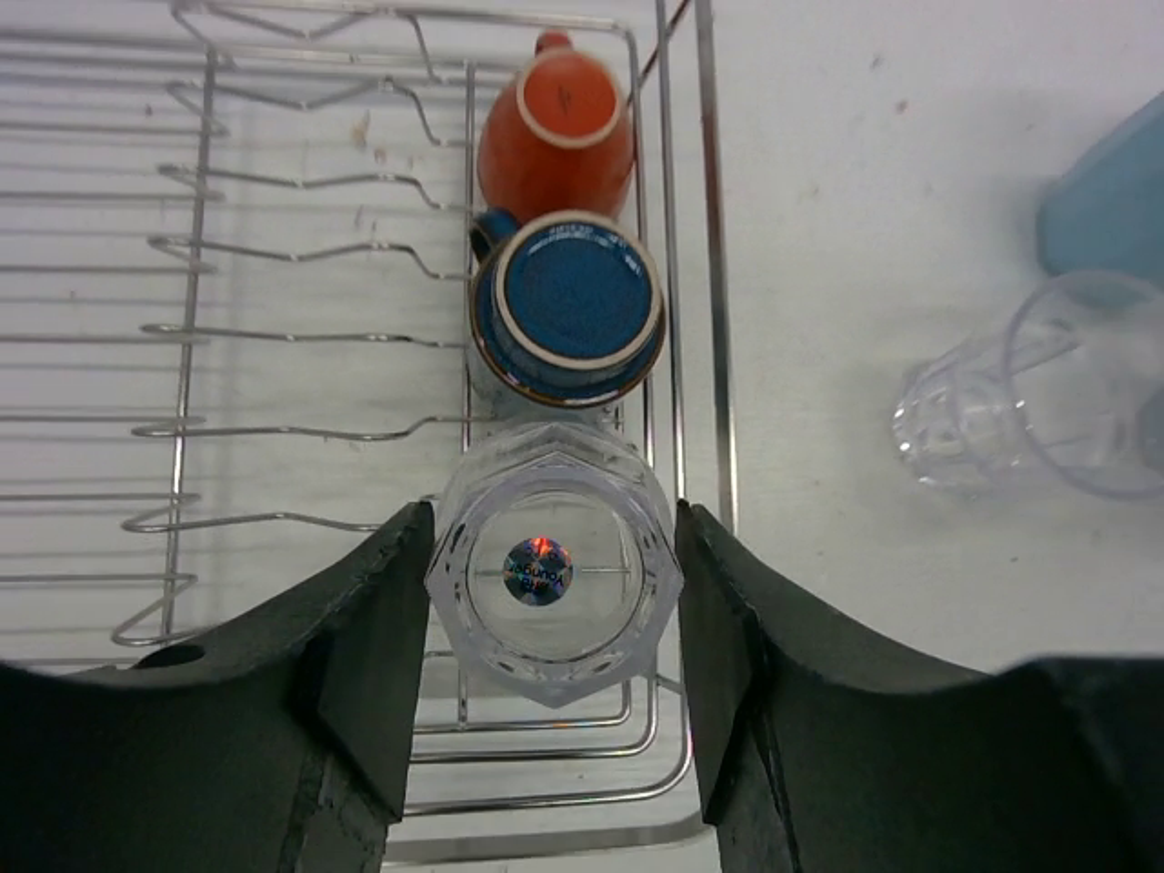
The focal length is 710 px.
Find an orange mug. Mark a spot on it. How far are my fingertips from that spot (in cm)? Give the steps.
Where the fingertips would meet: at (554, 559), depth ≈ 14.8 cm
Orange mug: at (555, 150), depth ≈ 24.6 cm
Ahead = object depth - fingertip depth = 24.6 - 14.8 = 9.8 cm
Right of the fingertips ≈ -0.5 cm
Down from the fingertips ≈ -12.6 cm
Total distance = √(ahead² + right² + down²) = √(9.8² + (-0.5)² + (-12.6)²) = 16.0 cm
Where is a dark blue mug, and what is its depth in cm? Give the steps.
Location: (568, 319)
Edges: (565, 406), (569, 211)
Size in the image = √((569 - 565)² + (406 - 211)²) = 195 px
Physical size ≈ 5.8 cm
Distance = focal length × physical size / size in the image = 710 × 5.8 / 195 = 21.1 cm
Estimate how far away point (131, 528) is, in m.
0.284
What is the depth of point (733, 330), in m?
0.327
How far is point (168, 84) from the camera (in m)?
0.318
